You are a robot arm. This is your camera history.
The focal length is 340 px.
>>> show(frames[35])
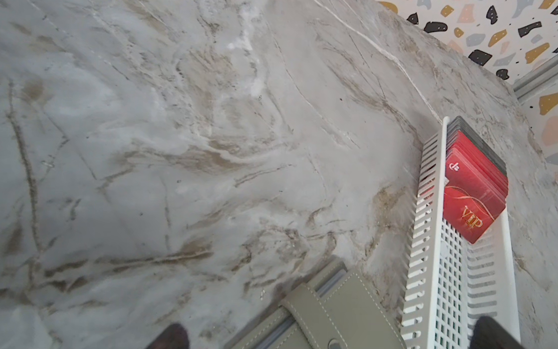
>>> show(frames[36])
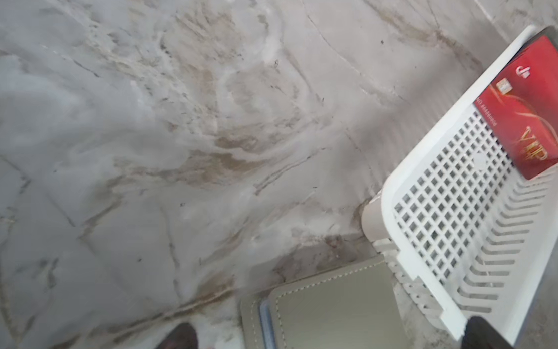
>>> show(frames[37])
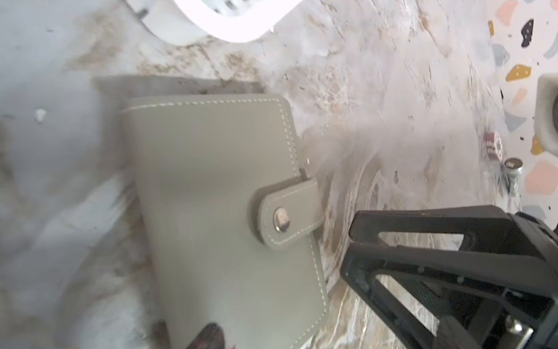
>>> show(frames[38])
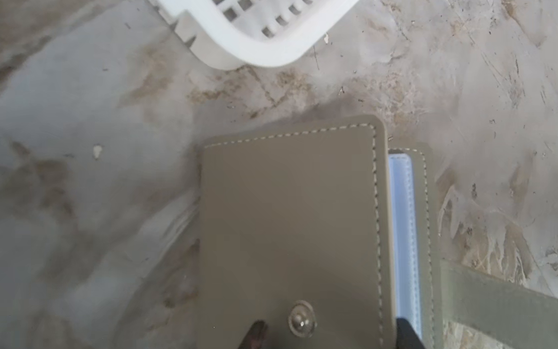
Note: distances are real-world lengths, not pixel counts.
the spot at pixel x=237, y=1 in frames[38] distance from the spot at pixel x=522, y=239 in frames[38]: 9.8 in
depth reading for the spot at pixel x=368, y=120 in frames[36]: 8.8 in
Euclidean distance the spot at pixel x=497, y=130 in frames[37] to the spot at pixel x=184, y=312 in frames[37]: 19.2 in
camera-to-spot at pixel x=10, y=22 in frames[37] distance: 4.2 in
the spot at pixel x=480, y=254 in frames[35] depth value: 13.5 in
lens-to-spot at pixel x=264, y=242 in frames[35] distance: 9.1 in
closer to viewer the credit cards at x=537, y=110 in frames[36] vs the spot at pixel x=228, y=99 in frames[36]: the spot at pixel x=228, y=99 in frames[36]
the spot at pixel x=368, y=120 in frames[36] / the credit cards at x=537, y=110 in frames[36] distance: 5.9 in
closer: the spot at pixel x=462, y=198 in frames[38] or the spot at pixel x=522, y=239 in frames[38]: the spot at pixel x=462, y=198 in frames[38]
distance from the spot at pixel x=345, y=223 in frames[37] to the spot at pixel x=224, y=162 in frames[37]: 3.9 in
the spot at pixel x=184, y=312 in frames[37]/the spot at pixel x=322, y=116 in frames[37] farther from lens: the spot at pixel x=322, y=116 in frames[37]
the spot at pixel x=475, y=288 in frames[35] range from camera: 12.7 in
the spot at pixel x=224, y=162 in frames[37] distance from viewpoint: 5.1 in
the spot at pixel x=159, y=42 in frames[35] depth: 10.0 in
